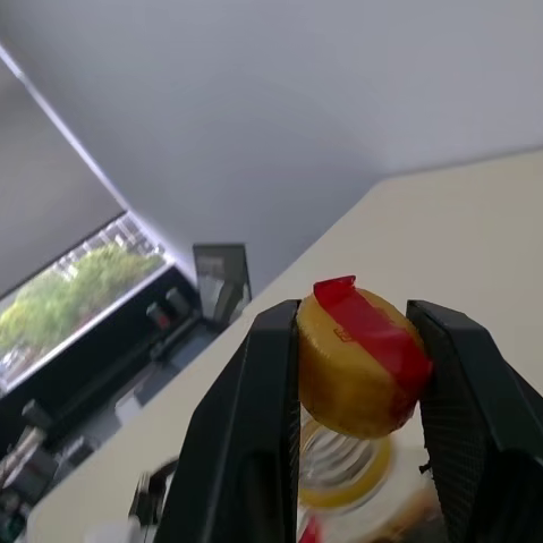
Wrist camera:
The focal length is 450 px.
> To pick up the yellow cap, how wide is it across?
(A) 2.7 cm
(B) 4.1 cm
(A) 2.7 cm
